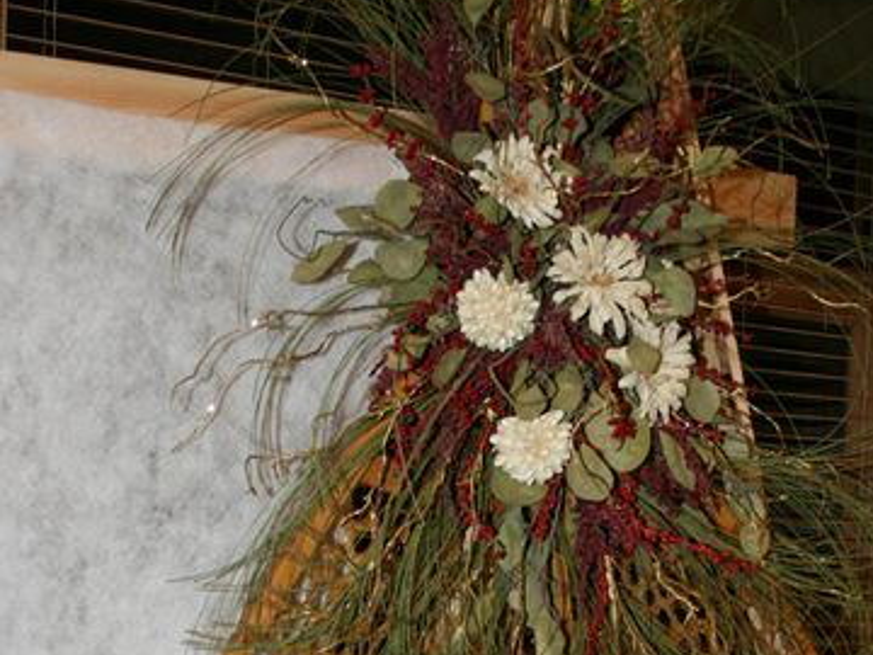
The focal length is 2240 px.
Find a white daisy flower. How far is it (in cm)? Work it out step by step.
Location: (602, 280)
Endpoints: (571, 229), (634, 323)
Span in the image = √((634 − 571)² + (323 − 229)²) = 113 px
Actual span ≈ 11.4 cm
Depth = focal length × actual span / span in the image = 2240 × 11.4 / 113 = 226.0 cm
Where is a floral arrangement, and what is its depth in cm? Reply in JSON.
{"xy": [544, 418], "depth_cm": 222.5}
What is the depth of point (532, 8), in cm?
232.5
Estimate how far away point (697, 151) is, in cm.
239.4
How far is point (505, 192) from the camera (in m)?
2.236
